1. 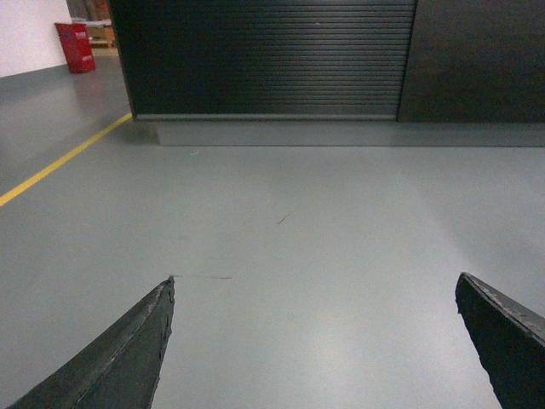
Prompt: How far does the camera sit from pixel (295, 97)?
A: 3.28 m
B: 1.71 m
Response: B

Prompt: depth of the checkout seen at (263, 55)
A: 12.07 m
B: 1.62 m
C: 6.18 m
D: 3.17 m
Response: B

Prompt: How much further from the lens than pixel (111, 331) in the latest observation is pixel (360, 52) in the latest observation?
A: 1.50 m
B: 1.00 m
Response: A

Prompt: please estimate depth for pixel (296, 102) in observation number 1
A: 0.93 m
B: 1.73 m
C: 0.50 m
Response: B

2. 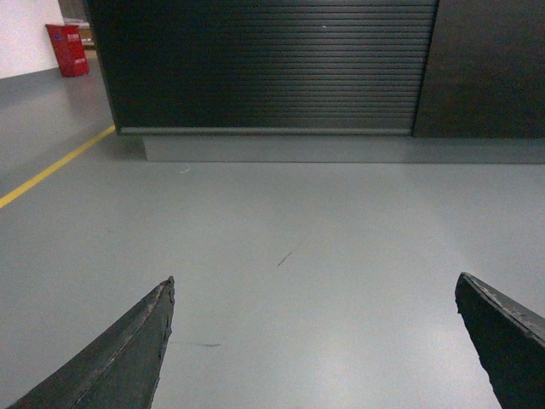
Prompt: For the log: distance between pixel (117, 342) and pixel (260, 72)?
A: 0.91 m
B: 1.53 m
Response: B

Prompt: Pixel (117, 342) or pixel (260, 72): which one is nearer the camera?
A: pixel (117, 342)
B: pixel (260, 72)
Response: A

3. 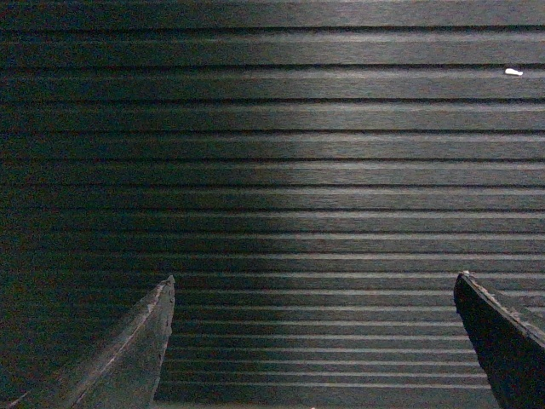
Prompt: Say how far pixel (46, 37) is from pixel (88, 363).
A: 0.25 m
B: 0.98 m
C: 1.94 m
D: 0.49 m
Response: A

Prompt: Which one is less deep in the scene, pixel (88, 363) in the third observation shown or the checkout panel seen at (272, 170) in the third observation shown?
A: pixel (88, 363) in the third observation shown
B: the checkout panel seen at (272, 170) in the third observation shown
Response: A

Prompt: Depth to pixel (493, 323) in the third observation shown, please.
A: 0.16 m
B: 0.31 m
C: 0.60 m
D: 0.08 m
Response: D

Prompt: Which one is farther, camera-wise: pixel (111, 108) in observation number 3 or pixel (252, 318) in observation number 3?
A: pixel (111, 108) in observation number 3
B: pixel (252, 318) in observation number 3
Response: B

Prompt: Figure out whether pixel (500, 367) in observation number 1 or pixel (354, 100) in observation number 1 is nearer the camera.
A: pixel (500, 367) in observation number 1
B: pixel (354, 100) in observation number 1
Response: A

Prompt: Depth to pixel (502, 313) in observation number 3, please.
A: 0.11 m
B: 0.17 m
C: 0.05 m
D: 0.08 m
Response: D

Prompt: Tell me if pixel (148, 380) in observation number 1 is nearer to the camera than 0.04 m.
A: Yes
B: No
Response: B

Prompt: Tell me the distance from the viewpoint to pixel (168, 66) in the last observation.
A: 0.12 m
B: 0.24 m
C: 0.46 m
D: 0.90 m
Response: B

